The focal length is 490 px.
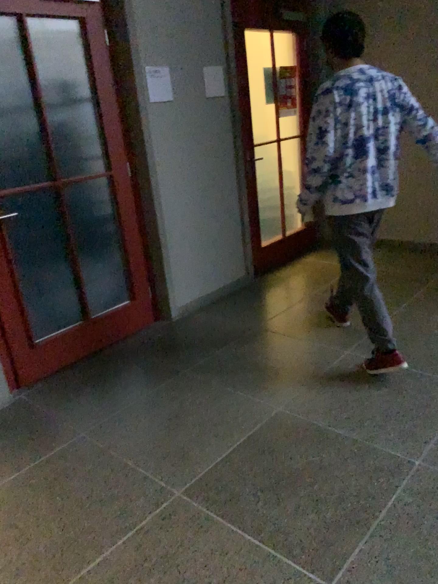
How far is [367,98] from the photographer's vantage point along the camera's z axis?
2.36m

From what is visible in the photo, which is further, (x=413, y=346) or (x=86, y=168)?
(x=86, y=168)

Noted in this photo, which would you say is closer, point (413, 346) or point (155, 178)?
point (413, 346)

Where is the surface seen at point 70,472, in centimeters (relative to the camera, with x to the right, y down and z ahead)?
(-64, 81, 210)

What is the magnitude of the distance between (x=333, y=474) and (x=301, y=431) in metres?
0.30

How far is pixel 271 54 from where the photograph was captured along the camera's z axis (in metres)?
4.18

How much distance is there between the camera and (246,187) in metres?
4.05

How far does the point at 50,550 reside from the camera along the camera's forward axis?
1.72 meters

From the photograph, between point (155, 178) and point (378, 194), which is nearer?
point (378, 194)

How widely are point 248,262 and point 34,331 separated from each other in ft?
6.42

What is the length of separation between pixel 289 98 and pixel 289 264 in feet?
4.98

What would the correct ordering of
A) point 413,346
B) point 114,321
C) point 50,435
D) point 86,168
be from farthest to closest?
point 114,321 > point 86,168 > point 413,346 > point 50,435

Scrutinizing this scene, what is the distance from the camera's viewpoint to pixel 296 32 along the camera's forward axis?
4395 mm

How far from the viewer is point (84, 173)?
9.82 ft

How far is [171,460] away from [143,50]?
246 cm

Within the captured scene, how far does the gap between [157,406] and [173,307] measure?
117 centimetres

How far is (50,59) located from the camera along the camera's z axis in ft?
9.08

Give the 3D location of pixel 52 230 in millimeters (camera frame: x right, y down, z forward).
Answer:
(-971, -324, 2861)

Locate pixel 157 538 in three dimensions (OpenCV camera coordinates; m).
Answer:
(-0.21, 0.90, 1.73)

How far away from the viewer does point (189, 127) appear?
3.49m

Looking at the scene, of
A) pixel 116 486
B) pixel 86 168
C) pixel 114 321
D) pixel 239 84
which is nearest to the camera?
pixel 116 486

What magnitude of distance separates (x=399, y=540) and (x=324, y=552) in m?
0.26

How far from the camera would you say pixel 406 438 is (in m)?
2.08
